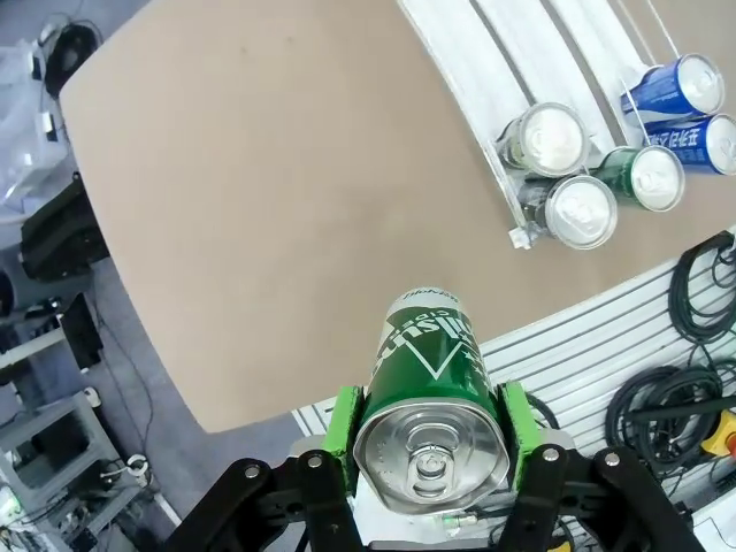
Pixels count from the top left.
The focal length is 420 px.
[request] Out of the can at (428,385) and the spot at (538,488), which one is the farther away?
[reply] The can at (428,385).
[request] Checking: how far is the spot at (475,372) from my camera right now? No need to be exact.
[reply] Around 135mm.
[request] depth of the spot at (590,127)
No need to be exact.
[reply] Around 373mm.
